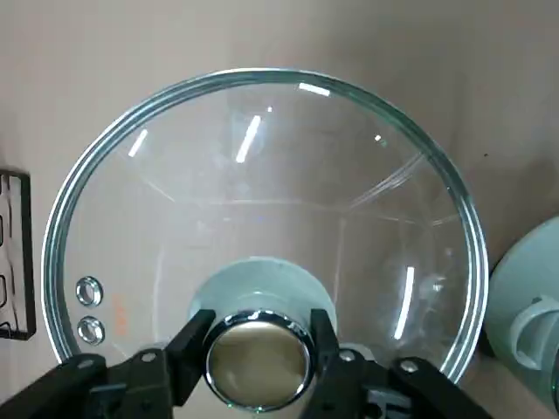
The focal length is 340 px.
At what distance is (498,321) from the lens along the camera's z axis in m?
0.37

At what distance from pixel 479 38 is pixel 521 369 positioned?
358 millimetres

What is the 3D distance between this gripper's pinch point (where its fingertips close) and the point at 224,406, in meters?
0.22

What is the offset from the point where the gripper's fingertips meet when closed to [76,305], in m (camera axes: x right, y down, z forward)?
(-0.109, 0.001, 0.036)

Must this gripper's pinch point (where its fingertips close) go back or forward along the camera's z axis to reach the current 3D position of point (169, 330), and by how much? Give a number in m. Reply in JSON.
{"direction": "forward", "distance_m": 0.067}

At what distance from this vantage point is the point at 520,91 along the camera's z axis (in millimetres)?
374

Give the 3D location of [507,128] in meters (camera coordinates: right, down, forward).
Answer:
(0.259, -0.098, 0.385)

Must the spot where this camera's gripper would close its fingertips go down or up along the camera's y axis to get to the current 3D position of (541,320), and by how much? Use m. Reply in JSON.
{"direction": "down", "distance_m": 0.050}

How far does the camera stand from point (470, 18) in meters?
0.36

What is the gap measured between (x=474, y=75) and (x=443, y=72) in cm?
3.5

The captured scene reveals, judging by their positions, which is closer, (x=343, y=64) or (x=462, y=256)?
(x=462, y=256)

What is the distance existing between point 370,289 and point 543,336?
163 millimetres

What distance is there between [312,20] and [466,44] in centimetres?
16.9

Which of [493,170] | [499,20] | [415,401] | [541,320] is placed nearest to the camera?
[415,401]

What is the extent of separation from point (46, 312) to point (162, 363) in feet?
0.39

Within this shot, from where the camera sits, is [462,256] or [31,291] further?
[31,291]

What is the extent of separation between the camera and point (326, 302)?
6.24 inches

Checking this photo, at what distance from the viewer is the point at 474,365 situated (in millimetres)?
471

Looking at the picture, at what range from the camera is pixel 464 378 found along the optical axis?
477mm

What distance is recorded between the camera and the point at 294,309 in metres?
0.14

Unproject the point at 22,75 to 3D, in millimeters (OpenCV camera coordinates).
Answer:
(-287, -154, 373)

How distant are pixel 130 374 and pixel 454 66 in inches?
16.30

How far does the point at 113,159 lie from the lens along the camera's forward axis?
0.634ft

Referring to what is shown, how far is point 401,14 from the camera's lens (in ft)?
1.17

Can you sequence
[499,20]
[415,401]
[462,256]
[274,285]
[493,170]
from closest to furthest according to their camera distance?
[415,401], [274,285], [462,256], [499,20], [493,170]

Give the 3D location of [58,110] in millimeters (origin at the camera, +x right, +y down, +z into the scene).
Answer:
(-253, -119, 383)

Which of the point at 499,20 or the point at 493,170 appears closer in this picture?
the point at 499,20
